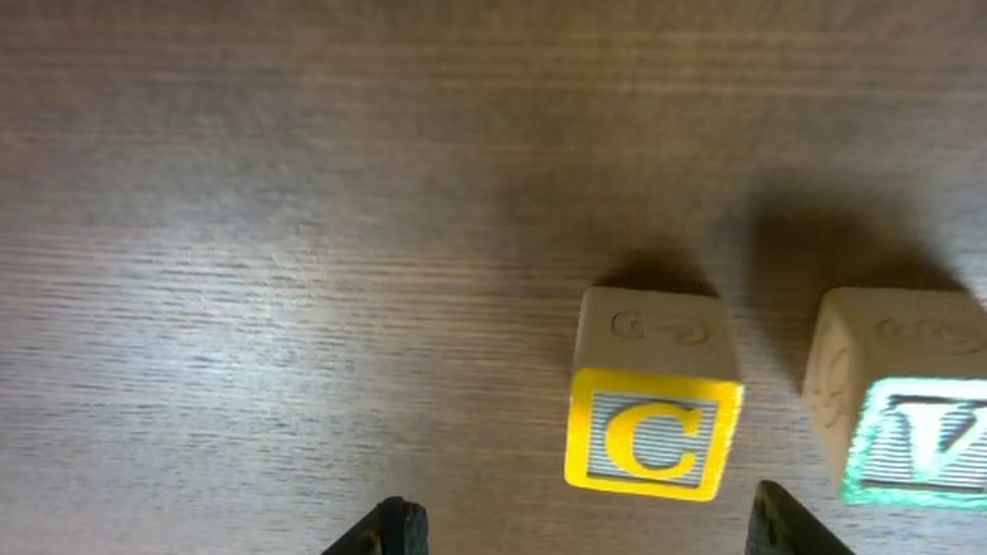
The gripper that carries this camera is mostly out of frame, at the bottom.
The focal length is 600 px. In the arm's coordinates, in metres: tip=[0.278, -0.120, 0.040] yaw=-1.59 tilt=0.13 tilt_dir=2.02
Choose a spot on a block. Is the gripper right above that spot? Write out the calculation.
Block: at (657, 368)
Spot straight below the gripper: (572, 439)
Gap right in the image ≈ 0.014 m
Gap up in the image ≈ 0.016 m
Image right, in the arm's axes = (cos(yaw), sin(yaw)) = (cos(-1.59), sin(-1.59)) = (-0.019, -1.000)
Image up, in the arm's axes = (-sin(yaw), cos(yaw)) = (1.000, -0.019)
Move = gap right × image right + gap up × image up = 0.014 × (-0.019, -1.000) + 0.016 × (1.000, -0.019) = (0.016, -0.014) m
Goal = tip + move = (0.278, -0.120) + (0.016, -0.014) = (0.294, -0.134) m
Length of the move = √(0.016² + (-0.014)²) = 0.021 m
Lined up (within 0.02 m)? 0.021 ≥ 0.02, so no
